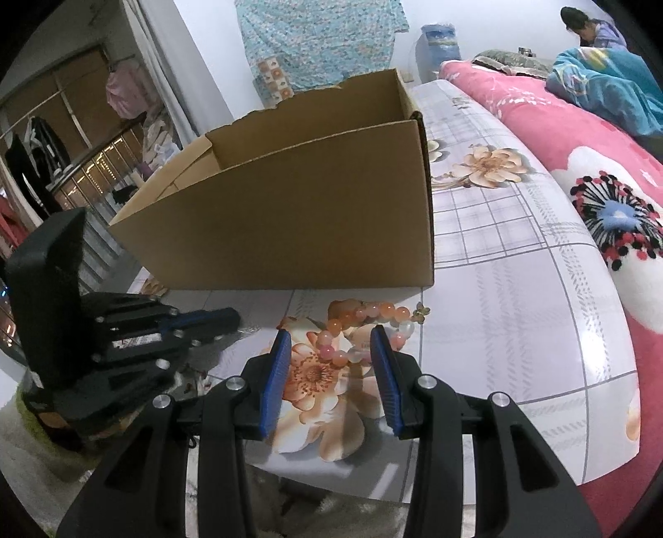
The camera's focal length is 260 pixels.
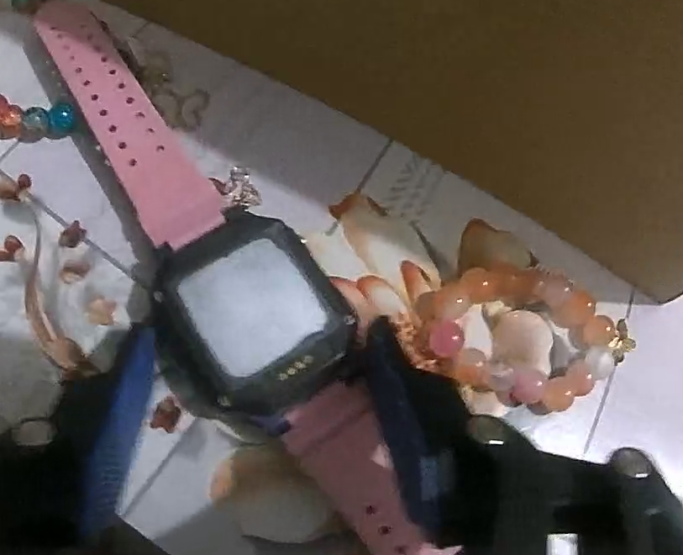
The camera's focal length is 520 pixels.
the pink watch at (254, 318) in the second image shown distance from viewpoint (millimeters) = 116
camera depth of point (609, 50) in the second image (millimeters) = 94
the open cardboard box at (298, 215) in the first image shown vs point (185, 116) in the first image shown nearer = open cardboard box at (298, 215) in the first image shown
